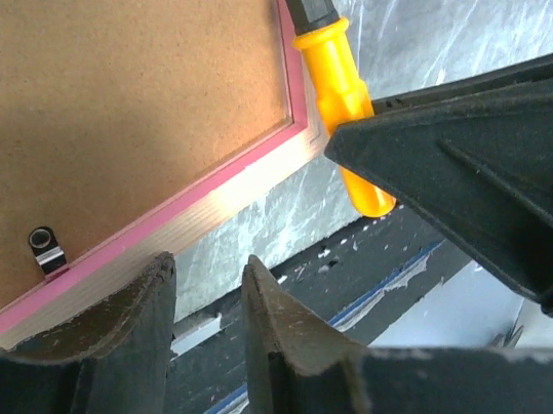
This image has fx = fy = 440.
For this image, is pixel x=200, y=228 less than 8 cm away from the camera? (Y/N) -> N
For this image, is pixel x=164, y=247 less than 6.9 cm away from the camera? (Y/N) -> N
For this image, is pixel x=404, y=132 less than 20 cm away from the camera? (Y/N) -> Y
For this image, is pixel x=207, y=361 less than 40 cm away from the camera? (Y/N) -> Y
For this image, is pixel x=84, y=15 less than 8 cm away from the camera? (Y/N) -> N
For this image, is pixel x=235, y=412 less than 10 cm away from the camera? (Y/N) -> N
